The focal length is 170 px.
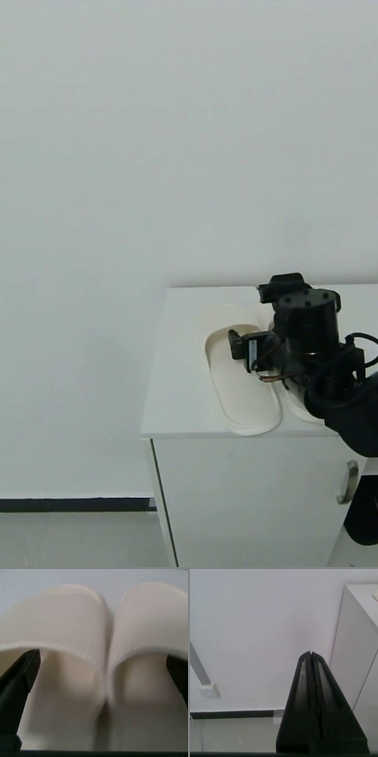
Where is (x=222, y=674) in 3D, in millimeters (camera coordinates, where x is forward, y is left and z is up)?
(753, 262, -48)

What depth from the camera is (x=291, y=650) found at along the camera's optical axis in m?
0.658

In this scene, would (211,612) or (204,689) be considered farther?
(204,689)

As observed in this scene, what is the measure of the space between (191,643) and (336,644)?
20.66 inches

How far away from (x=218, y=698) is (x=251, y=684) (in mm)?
203

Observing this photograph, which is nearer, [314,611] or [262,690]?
[314,611]

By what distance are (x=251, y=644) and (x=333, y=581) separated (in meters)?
0.348

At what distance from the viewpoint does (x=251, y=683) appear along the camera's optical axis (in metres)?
0.796

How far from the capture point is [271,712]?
3.126ft

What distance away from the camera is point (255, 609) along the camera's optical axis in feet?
1.809

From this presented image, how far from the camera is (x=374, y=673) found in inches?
13.81

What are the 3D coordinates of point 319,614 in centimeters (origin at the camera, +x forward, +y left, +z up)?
(55.7, -11.7, 16.0)

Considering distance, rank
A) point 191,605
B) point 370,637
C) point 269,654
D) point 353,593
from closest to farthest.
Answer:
point 370,637
point 353,593
point 191,605
point 269,654

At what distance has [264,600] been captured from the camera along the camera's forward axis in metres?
0.531

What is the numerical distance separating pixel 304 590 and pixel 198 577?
0.300m

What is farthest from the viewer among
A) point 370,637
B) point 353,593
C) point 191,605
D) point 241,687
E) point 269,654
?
point 241,687

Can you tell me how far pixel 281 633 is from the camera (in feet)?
1.999

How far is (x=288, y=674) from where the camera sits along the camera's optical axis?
75.0 centimetres

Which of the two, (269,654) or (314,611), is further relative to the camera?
(269,654)

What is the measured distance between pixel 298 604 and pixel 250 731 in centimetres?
71.7

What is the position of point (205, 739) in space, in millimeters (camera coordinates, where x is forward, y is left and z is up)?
(921, 410, -404)

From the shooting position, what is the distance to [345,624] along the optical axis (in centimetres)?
49.1

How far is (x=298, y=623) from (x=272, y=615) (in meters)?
0.090
